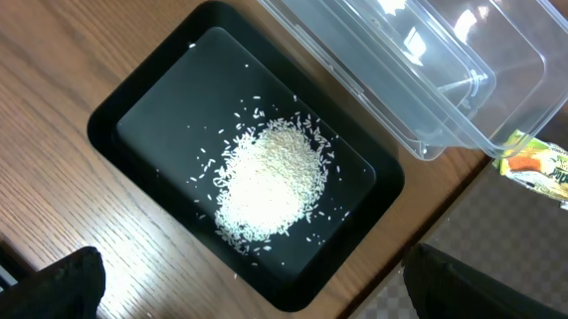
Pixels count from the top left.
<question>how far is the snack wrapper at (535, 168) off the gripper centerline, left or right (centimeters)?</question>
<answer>right: 31.9 cm</answer>
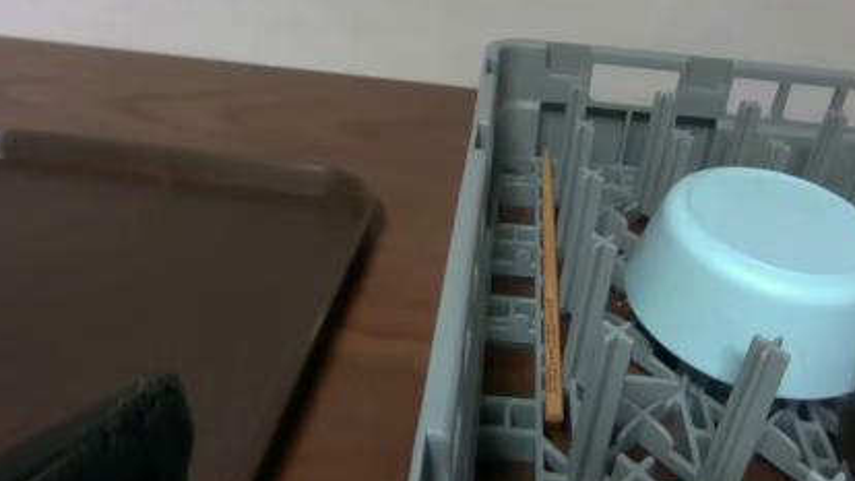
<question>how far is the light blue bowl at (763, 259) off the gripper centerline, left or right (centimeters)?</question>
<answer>right: 10.0 cm</answer>
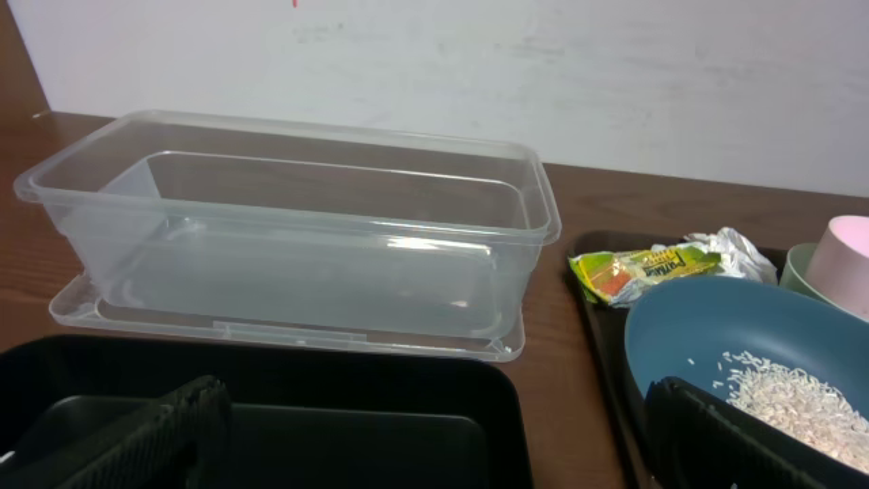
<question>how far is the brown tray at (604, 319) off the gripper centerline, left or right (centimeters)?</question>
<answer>right: 13.1 cm</answer>
